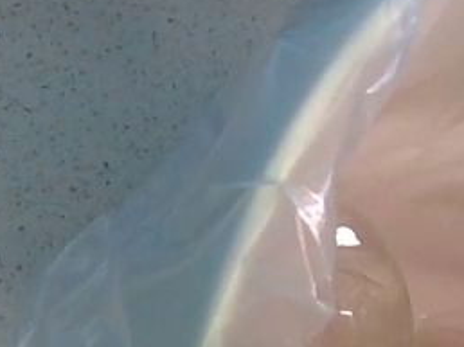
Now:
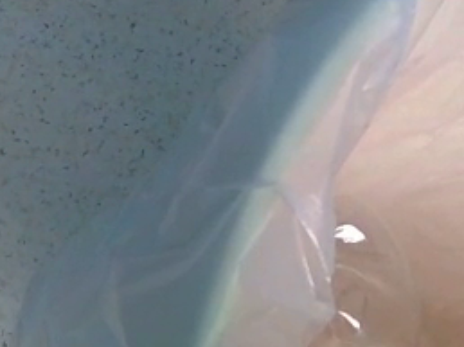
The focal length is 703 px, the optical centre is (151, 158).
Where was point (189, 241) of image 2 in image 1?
moved
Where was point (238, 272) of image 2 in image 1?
moved
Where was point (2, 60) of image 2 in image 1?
out of view
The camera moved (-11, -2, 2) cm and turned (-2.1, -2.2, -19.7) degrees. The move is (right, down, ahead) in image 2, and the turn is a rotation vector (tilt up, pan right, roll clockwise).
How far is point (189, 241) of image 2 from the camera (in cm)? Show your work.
Match in image 1: it moved, so can't triangulate
Estimated depth ~ 8.2 cm
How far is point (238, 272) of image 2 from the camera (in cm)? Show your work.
Match in image 1: it moved, so can't triangulate
Estimated depth ~ 7.5 cm
